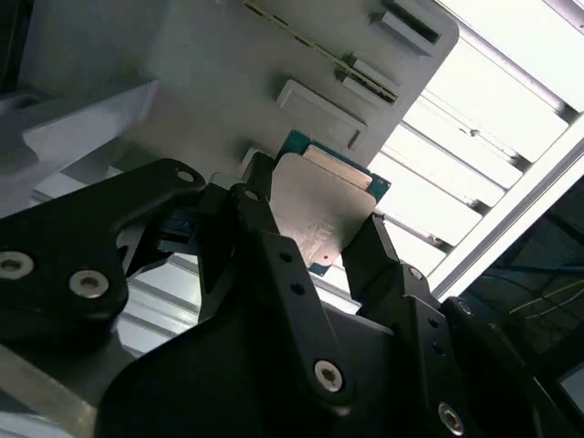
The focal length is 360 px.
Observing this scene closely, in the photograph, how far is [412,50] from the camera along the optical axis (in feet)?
0.686

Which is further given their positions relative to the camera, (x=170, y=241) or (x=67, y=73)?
(x=67, y=73)

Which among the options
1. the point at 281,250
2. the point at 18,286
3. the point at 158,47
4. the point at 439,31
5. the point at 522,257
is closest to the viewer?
the point at 18,286

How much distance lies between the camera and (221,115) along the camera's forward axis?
0.751 ft

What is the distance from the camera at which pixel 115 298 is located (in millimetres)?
62

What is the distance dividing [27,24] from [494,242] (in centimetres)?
34.3

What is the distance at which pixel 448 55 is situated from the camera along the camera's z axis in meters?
0.211

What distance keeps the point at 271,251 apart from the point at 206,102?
169mm

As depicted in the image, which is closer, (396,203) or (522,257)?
(396,203)

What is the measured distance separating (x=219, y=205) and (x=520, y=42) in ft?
0.708

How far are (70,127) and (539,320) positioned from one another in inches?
66.49

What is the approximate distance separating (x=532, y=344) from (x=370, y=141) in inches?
64.01

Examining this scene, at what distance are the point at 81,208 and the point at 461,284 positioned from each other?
0.963 feet

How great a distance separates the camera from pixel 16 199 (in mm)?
111

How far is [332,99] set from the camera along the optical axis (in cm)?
22.3

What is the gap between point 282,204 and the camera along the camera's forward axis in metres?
0.138

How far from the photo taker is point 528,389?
0.283ft

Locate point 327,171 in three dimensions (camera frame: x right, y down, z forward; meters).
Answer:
(0.013, -0.017, 0.133)

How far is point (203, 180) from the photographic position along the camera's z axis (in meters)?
0.109

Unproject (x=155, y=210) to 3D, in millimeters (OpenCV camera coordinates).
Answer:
(-34, -2, 91)

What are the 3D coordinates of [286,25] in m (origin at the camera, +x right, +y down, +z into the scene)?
(-0.002, -0.109, 0.203)

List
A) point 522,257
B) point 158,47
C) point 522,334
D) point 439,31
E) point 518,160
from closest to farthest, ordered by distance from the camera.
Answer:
point 439,31 → point 158,47 → point 518,160 → point 522,257 → point 522,334
